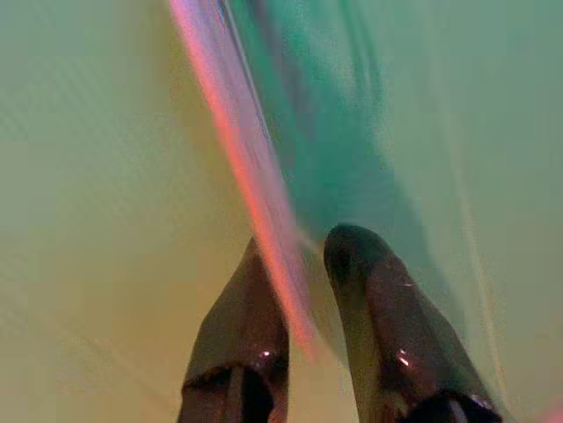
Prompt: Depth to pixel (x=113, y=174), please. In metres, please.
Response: About 0.086 metres

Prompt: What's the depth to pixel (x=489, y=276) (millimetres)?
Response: About 140 millimetres

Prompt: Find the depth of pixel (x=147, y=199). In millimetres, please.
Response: About 91 millimetres

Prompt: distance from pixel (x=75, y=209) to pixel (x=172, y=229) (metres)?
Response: About 0.024 metres

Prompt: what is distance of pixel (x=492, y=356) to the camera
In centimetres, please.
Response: About 16.9 centimetres

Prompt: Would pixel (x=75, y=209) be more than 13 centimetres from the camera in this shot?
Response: Nope

